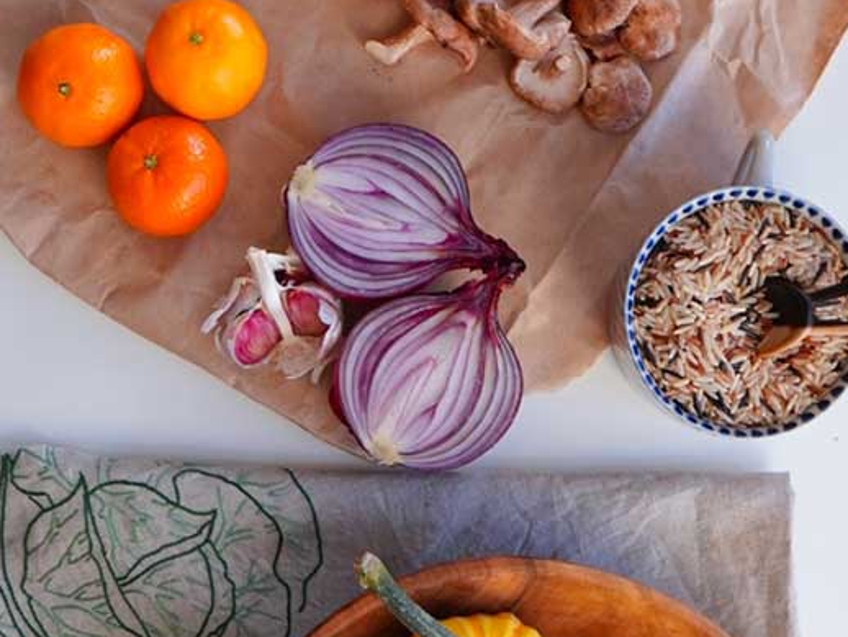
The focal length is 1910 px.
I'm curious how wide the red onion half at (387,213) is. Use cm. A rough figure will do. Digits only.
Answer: 9
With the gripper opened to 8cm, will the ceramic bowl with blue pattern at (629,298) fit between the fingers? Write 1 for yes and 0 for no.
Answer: 0
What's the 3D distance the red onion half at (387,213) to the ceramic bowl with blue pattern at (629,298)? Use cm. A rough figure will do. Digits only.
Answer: 13
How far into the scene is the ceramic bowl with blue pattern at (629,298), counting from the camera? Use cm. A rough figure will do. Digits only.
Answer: 96
